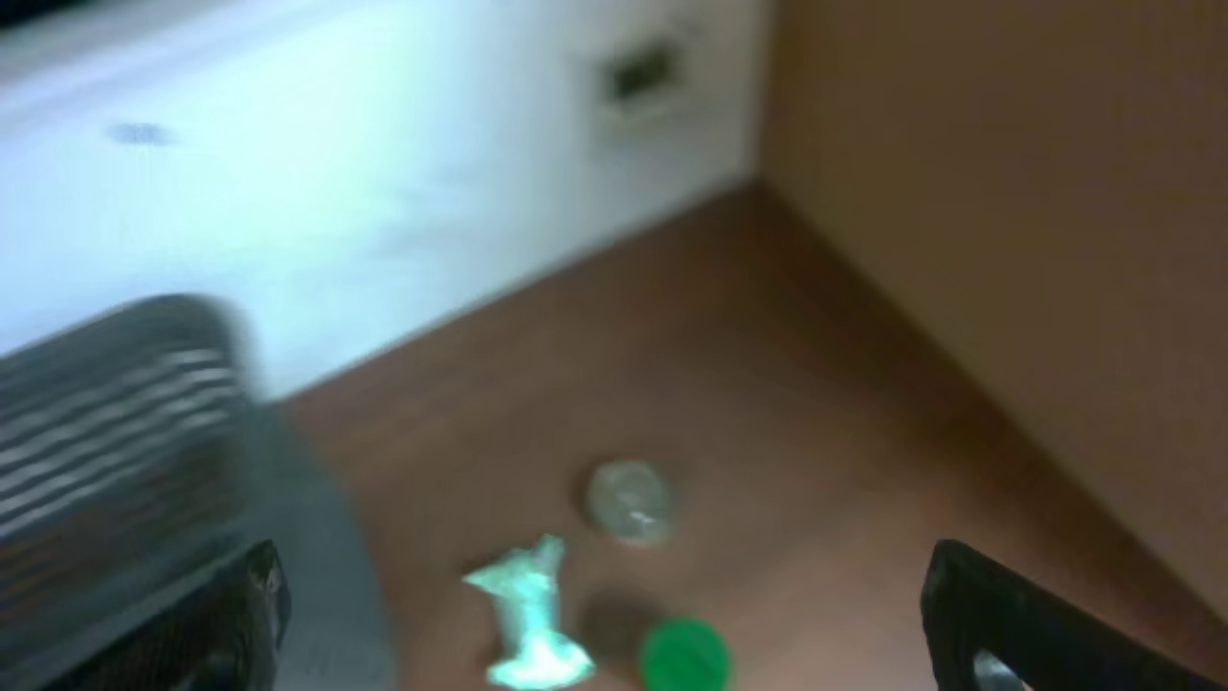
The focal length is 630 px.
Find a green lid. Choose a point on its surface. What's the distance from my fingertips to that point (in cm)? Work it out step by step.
Where the fingertips would meet: at (606, 572), depth ≈ 9.5 cm
Green lid: at (684, 653), depth ≈ 46.0 cm
Forward = object depth - fingertip depth = 46.0 - 9.5 = 36.5 cm
Right of the fingertips ≈ 5.6 cm
Down from the fingertips ≈ 19.5 cm
Straight-line distance = √(forward² + right² + down²) = √(36.5² + 5.6² + 19.5²) = 41.8 cm
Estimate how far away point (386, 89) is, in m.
0.508
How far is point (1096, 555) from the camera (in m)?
0.547
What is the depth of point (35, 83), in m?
0.401
